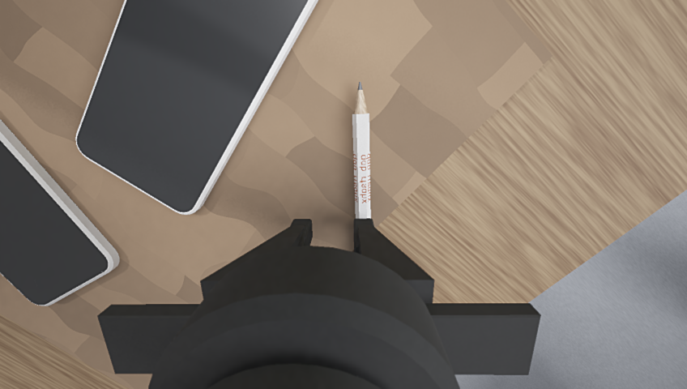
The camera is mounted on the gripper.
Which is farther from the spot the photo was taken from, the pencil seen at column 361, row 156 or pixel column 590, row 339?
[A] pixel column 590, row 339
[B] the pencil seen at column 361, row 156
[A]
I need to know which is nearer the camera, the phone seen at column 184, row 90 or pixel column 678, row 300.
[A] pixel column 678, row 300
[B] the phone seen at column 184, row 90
[B]
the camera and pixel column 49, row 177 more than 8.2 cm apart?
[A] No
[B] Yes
[B]
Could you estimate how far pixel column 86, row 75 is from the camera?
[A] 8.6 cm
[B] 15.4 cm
[B]
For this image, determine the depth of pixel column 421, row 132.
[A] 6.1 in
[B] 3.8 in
[A]
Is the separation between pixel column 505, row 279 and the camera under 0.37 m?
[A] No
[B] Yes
[B]
